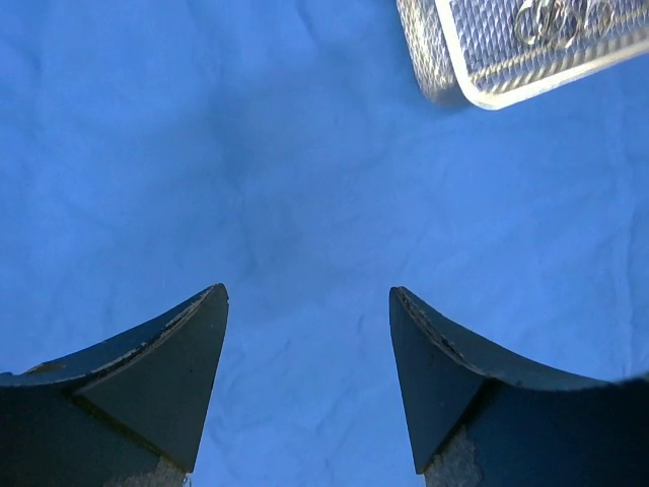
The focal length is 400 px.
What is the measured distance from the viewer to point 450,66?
22.9 cm

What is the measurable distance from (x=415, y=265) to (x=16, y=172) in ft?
0.96

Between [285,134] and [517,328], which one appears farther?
[517,328]

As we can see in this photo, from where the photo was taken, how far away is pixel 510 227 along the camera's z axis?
1.120ft

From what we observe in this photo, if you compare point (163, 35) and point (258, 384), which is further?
point (258, 384)

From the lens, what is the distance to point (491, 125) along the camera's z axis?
0.32m

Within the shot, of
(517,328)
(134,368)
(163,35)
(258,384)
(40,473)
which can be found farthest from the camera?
(517,328)

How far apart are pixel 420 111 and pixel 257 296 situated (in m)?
0.19

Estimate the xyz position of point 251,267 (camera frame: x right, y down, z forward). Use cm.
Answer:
(-5.4, 1.5, 30.4)

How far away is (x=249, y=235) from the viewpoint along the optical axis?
0.30 metres

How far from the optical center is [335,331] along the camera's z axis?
0.34 m

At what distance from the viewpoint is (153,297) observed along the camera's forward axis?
29.6 cm

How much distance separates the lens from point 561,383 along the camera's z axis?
6.2 cm

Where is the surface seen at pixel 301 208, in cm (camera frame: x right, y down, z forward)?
(-1.6, -3.0, 30.0)

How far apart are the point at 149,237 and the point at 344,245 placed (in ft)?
0.47

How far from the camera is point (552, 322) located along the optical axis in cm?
37.8

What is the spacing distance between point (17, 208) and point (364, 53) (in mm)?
258
